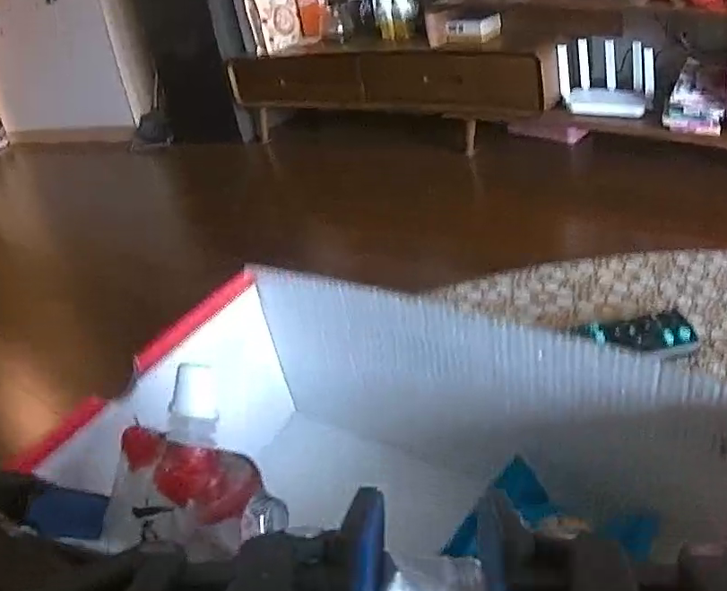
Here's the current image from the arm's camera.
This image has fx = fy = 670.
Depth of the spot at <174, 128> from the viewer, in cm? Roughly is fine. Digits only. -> 270
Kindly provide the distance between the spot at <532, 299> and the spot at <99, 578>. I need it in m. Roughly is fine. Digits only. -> 0.43
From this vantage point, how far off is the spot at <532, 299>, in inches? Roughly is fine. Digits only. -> 19
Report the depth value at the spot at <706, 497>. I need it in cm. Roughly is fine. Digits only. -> 25
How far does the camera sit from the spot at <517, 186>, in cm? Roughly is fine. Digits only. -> 175
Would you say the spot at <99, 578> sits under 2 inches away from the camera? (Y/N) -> N
